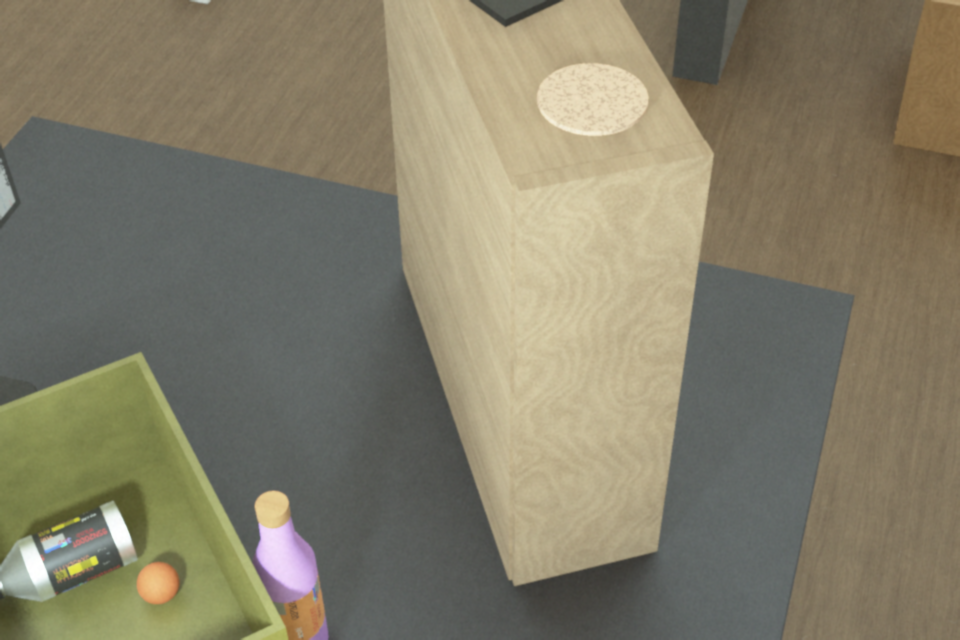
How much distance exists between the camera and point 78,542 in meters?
1.43

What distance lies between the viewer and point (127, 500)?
5.054 ft

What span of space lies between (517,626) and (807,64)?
93.07 inches

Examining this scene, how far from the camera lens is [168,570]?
1.43 m

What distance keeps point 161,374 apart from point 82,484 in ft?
0.60

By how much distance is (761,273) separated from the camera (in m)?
2.95

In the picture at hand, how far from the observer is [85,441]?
150.0 centimetres

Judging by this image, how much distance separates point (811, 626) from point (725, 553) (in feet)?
3.16

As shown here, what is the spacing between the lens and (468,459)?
1573 millimetres

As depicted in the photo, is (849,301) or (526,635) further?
(849,301)

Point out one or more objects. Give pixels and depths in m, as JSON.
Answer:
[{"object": "ball", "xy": [158, 583], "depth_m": 1.421}]

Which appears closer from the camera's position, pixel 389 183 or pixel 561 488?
pixel 561 488

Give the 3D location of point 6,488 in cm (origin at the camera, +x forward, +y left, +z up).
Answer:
(148.7, 50.6, -18.0)

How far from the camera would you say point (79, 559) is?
4.668 ft

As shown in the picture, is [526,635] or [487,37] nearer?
[487,37]

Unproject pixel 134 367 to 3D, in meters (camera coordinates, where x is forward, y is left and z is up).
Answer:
(1.465, 0.364, -0.050)

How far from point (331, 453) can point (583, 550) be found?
1.054 ft

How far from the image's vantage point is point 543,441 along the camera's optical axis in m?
1.30
